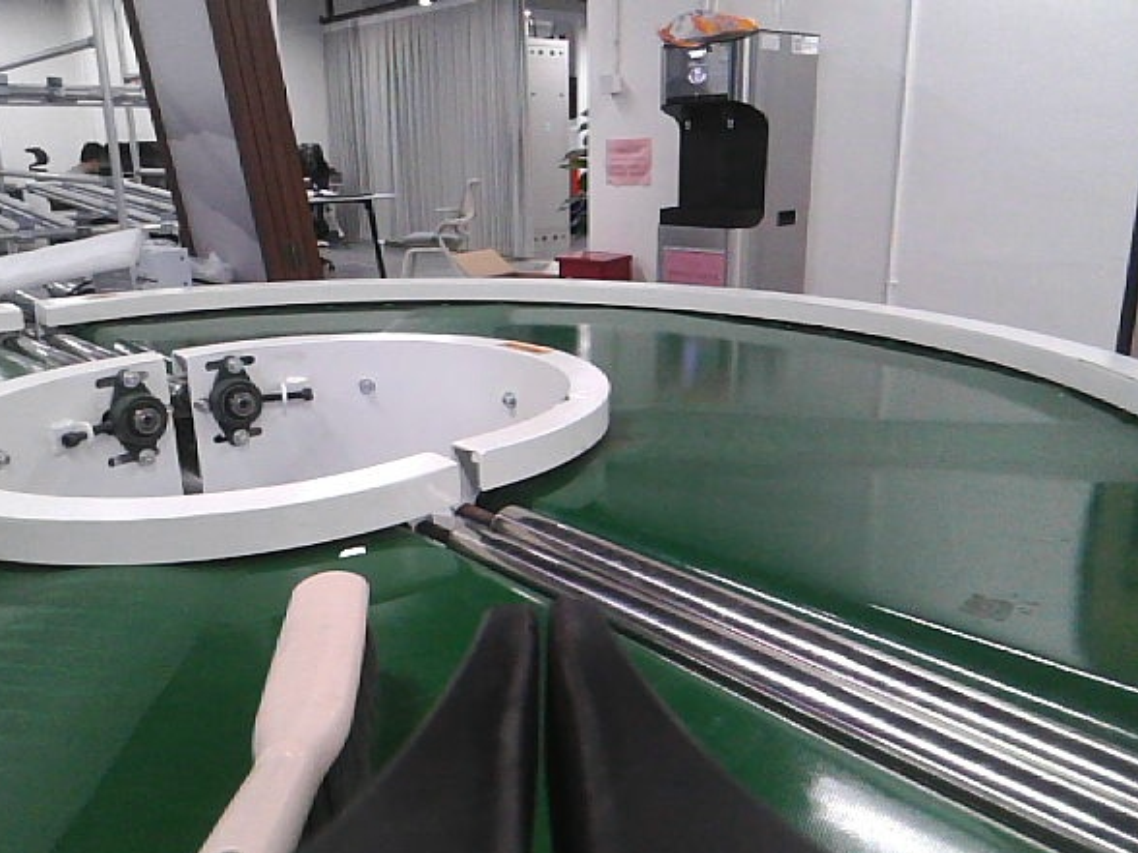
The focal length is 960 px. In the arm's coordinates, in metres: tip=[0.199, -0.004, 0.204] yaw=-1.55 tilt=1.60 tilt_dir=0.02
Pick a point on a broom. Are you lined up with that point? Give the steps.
Broom: pixel (304, 697)
Where the gripper would land if it went straight down: below the picture
Error right in the picture ≈ -0.089 m
Error up in the picture ≈ 0.212 m
Picture right, in the arm's axes = (cos(yaw), sin(yaw)) = (cos(-1.55), sin(-1.55)) = (0.021, -1.000)
Picture up, in the arm's axes = (-sin(yaw), cos(yaw)) = (1.000, 0.021)
Move = error right × picture right + error up × picture up = -0.089 × (0.021, -1.000) + 0.212 × (1.000, 0.021) = (0.210, 0.093) m
Target = tip + move = (0.199, -0.004) + (0.210, 0.093) = (0.409, 0.089) m
Length of the move = √(0.210² + 0.093²) = 0.230 m
Lined up (within 0.02 m)? 0.230 ≥ 0.02, so no
